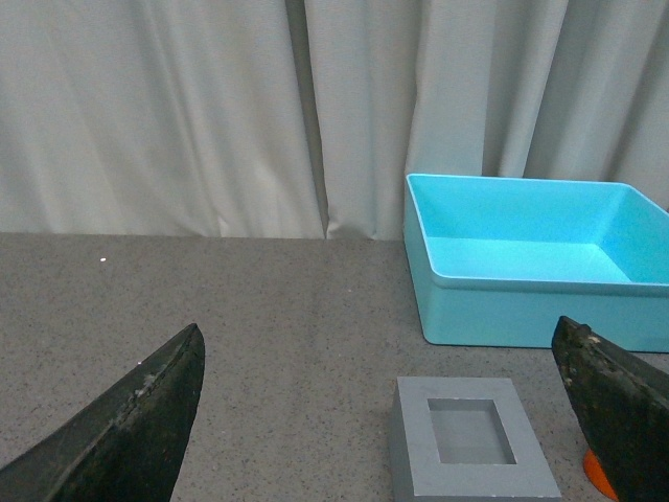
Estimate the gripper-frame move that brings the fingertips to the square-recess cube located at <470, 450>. right by 8.5 centimetres, down by 19.2 centimetres and forward by 10.3 centimetres
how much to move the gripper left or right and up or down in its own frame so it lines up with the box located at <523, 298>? right by 17.5 centimetres and down by 17.2 centimetres
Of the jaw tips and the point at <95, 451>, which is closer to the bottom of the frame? the point at <95, 451>
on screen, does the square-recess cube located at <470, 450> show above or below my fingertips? below
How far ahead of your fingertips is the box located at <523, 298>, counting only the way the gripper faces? 25.3 centimetres
